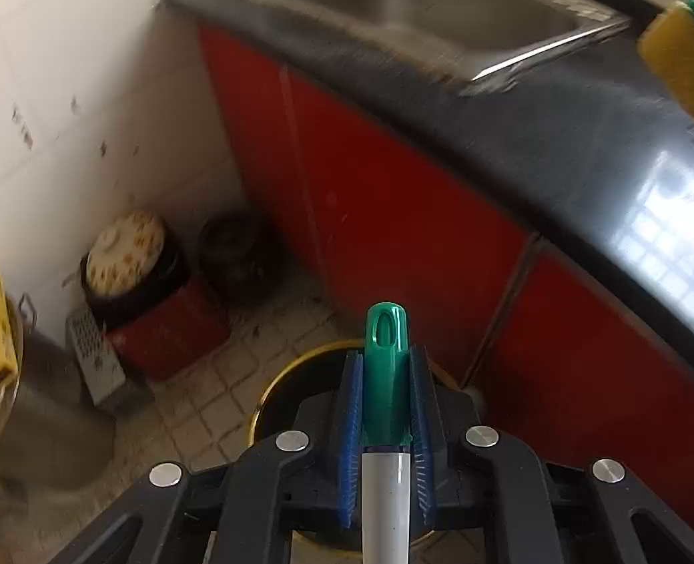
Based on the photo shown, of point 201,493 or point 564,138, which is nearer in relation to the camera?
point 201,493

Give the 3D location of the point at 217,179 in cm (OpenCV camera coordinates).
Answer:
(-34.4, -26.3, 101.8)

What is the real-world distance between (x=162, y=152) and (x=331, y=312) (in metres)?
0.585

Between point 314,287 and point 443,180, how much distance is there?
78.9 cm

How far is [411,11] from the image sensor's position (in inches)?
25.17

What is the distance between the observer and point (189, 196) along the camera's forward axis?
99.8 centimetres

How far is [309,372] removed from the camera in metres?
0.485

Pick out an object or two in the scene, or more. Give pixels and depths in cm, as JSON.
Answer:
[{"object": "marker", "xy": [386, 447], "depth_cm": 10.4}, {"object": "grater", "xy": [95, 357], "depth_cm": 87.7}, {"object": "steel sink", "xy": [440, 11], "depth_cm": 59.7}, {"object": "black desk", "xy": [632, 139], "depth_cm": 25.4}, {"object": "metal bin", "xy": [52, 414], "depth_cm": 68.9}]

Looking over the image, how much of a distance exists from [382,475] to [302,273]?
1.054 meters

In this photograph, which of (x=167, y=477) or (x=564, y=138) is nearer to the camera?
(x=167, y=477)

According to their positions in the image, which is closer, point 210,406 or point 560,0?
point 560,0

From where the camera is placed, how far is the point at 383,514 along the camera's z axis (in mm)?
97

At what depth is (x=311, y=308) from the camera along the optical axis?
1.083 meters

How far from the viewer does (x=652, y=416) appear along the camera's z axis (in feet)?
0.905

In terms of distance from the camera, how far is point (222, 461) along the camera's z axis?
2.864ft

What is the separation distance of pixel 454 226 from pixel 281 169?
1.424 ft

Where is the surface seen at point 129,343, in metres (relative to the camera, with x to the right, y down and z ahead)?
(-0.494, 0.143, 0.829)

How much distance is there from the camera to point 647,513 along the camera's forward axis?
1.88 inches
